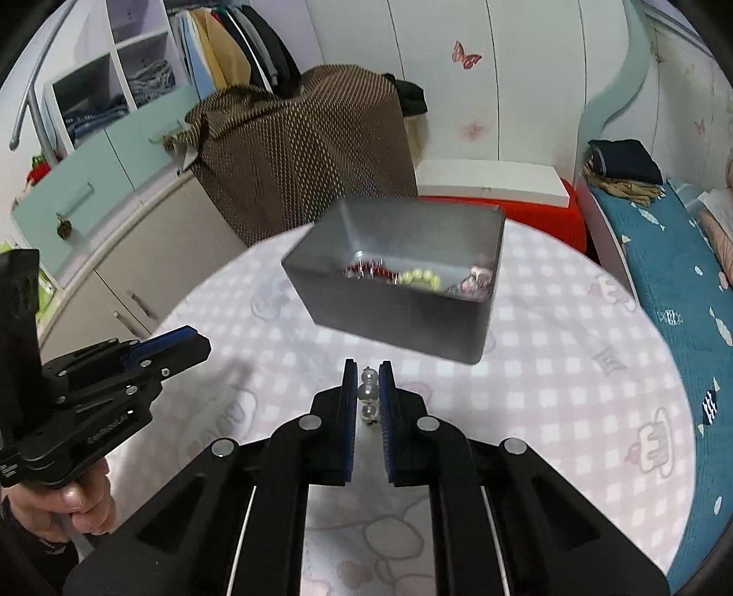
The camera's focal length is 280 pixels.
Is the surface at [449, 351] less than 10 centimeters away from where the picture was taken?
nope
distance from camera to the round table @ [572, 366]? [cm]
16 centimeters
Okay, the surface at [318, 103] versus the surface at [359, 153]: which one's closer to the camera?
the surface at [318, 103]
